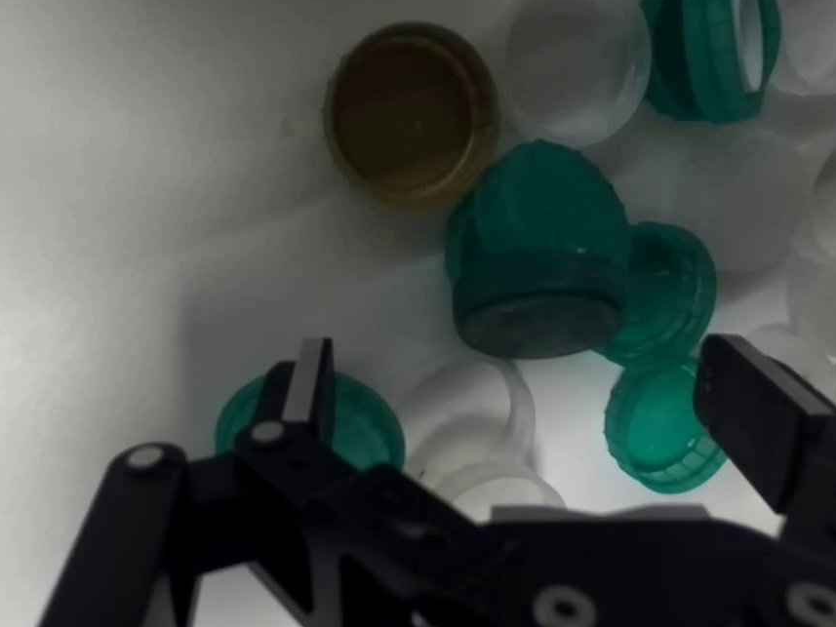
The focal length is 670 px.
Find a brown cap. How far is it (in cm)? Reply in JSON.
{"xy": [412, 113], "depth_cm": 15.3}
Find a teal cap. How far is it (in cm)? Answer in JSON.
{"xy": [658, 425], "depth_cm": 19.6}
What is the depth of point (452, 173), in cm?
15.7
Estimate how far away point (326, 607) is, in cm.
9.6
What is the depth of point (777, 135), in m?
0.19
